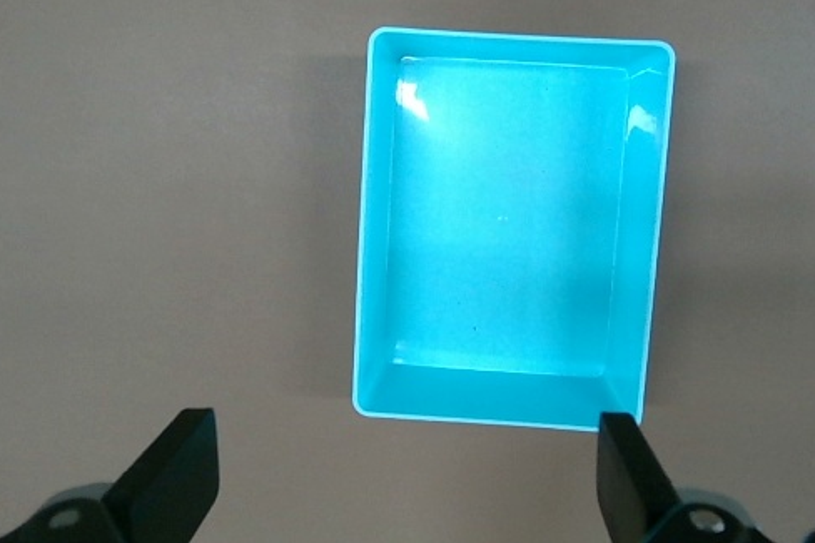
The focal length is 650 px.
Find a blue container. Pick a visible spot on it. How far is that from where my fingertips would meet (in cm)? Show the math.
Where the fingertips would meet: at (407, 449), depth ≈ 16.4 cm
Blue container: at (515, 176), depth ≈ 62.0 cm
Forward = object depth - fingertip depth = 62.0 - 16.4 = 45.6 cm
Right of the fingertips ≈ 7.5 cm
Down from the fingertips ≈ -8.9 cm
Distance = √(forward² + right² + down²) = √(45.6² + 7.5² + (-8.9)²) = 47.1 cm
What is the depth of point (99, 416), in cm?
66.0
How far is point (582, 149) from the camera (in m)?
0.615
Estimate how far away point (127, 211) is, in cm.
63.7
